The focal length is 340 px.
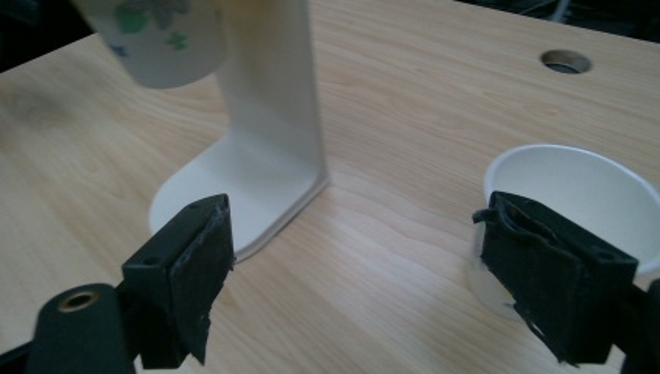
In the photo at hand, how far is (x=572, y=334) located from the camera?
0.216 ft

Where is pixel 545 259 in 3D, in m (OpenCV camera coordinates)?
(0.046, 0.016, 0.072)

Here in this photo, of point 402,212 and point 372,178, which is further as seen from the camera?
point 372,178

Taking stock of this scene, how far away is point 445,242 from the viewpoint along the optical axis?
0.751ft

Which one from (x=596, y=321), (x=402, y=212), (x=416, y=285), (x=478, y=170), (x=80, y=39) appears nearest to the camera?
(x=596, y=321)

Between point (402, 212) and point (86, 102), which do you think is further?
point (86, 102)

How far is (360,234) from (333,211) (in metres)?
0.028

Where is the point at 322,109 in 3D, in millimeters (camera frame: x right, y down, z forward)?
(-6, -75, 331)

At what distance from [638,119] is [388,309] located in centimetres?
28.6

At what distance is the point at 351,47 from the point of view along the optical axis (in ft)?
1.330

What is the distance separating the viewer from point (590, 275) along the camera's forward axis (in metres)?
0.063

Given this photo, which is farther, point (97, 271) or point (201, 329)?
point (97, 271)

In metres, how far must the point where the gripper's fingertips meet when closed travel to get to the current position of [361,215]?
0.137

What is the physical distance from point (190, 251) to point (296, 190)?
179 millimetres

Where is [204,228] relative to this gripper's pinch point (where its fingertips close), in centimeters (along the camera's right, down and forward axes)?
(-3.9, 0.3, -3.1)

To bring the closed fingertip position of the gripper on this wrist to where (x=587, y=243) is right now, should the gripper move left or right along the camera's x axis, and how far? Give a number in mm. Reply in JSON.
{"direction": "right", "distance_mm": 43}

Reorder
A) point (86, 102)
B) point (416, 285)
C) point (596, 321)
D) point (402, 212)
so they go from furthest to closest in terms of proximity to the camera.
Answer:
point (86, 102) > point (402, 212) > point (416, 285) > point (596, 321)

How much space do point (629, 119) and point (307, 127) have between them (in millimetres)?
288

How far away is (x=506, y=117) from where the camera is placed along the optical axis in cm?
30.7

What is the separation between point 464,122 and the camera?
0.307m

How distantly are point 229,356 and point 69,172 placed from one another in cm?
23.1

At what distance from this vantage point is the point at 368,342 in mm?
191

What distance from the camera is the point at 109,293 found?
61mm

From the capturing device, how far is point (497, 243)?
0.292 feet

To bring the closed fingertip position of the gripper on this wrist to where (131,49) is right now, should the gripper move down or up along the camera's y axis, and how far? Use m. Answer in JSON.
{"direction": "up", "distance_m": 0.068}

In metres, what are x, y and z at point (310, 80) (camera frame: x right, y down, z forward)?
(-0.011, -0.063, 0.199)

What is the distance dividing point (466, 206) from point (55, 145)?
1.230 ft
